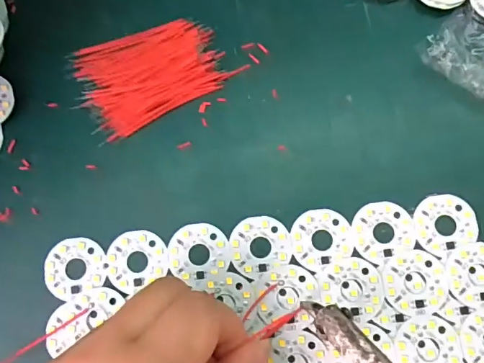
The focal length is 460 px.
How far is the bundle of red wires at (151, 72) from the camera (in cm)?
24.5
